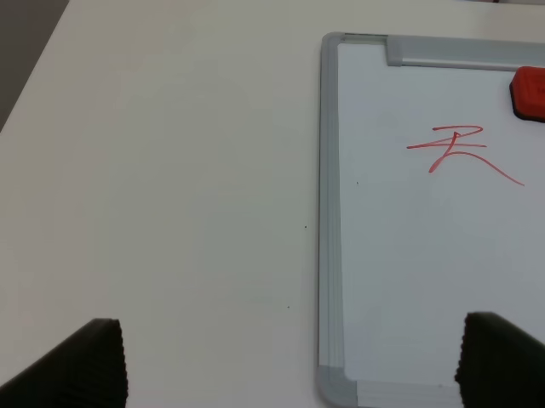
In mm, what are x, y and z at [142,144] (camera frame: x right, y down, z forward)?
(-118, -54, 455)

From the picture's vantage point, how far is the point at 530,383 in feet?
0.297

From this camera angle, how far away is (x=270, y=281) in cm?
37.5

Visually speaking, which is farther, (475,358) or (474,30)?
(474,30)

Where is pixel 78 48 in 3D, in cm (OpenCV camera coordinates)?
(-20.3, -16.3, 53.5)

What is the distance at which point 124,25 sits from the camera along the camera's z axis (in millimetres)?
564

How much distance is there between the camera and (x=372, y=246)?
1.306 ft

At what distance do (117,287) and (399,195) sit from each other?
0.767ft

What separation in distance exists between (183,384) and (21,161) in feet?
0.795

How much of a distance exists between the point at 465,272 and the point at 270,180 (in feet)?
0.554

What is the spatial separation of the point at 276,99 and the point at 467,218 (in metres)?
0.208

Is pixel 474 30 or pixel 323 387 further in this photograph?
pixel 474 30

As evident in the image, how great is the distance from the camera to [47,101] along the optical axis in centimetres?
48.4

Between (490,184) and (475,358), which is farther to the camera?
(490,184)

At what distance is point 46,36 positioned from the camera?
0.551 meters

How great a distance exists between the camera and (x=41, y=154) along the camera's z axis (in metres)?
0.444

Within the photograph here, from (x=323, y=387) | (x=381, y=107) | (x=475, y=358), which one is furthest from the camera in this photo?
(x=381, y=107)

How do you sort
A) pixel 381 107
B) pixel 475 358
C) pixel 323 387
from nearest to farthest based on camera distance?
pixel 475 358, pixel 323 387, pixel 381 107

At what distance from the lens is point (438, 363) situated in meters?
0.341

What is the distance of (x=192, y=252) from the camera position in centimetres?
38.8

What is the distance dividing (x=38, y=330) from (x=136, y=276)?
0.232ft

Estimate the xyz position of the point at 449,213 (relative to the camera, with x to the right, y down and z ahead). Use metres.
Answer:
(0.140, 0.006, 0.420)

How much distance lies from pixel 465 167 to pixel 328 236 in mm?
146
